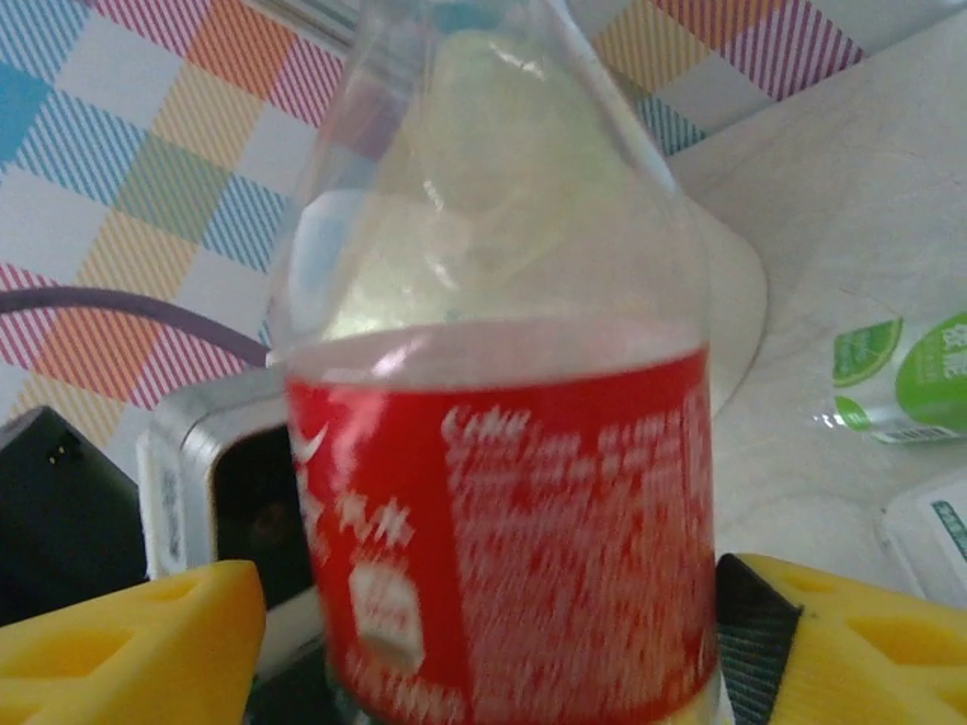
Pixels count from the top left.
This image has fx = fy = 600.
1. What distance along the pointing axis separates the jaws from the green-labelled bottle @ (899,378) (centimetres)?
19.1 cm
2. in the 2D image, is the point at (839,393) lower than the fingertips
no
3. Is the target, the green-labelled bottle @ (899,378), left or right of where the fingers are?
right
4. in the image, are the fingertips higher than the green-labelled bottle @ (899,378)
no
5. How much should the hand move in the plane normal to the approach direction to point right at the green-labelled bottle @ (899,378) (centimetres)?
right: 20.7 cm, down: 6.2 cm
